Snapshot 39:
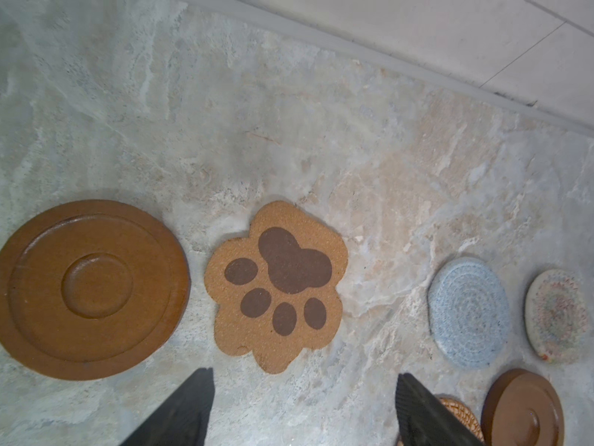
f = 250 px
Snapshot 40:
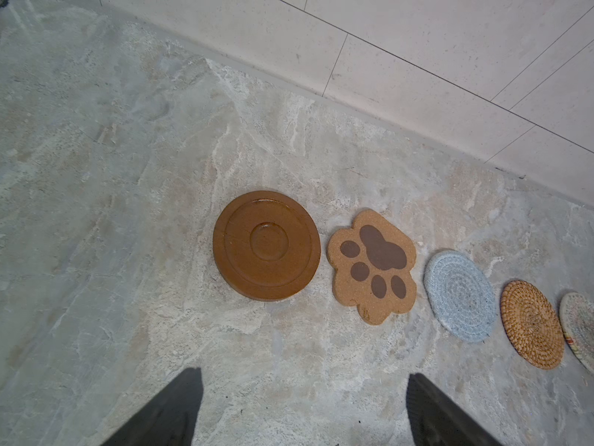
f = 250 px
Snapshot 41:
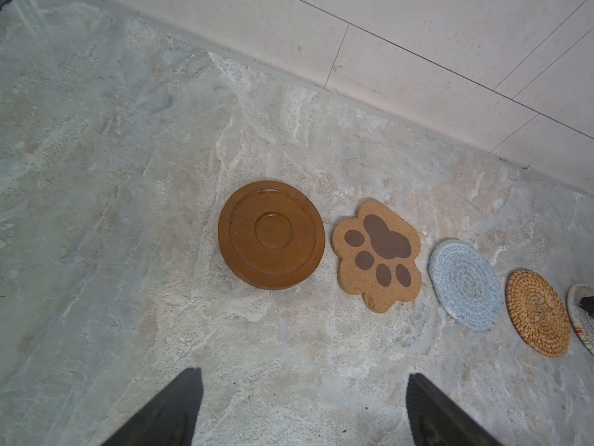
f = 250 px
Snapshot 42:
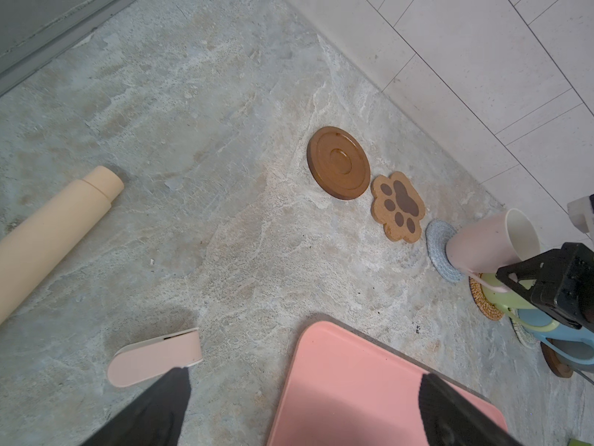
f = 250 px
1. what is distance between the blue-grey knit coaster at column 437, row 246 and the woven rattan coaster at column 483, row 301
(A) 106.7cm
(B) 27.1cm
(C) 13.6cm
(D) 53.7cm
(C) 13.6cm
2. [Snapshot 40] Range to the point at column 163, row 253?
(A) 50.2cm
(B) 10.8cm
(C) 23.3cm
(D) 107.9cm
(C) 23.3cm
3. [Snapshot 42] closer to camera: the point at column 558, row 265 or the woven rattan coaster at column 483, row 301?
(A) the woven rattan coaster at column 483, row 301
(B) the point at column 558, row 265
(B) the point at column 558, row 265
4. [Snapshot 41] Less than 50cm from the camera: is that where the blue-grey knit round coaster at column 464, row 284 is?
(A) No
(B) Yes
(B) Yes
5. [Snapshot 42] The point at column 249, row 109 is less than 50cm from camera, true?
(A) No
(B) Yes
(B) Yes
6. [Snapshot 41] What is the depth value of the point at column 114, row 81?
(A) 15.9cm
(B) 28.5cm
(B) 28.5cm
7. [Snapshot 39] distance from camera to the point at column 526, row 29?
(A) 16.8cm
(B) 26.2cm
(B) 26.2cm
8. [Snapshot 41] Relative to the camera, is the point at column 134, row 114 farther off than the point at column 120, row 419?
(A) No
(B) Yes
(B) Yes
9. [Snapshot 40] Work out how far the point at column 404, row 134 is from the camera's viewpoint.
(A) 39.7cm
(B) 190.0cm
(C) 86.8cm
(A) 39.7cm
